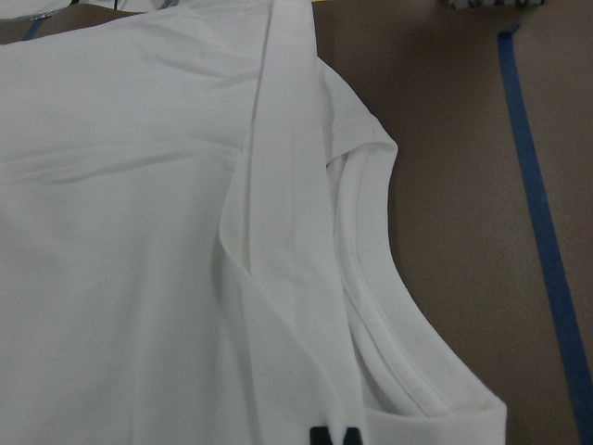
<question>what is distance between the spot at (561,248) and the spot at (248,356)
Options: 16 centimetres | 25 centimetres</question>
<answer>16 centimetres</answer>
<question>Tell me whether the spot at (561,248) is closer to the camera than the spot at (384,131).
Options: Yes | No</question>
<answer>Yes</answer>
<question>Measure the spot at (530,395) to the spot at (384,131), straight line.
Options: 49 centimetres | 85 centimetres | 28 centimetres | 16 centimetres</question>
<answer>16 centimetres</answer>
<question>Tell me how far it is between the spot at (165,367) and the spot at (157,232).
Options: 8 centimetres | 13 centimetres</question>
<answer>8 centimetres</answer>
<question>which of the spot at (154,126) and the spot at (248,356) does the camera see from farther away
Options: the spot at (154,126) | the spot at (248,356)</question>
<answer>the spot at (154,126)</answer>
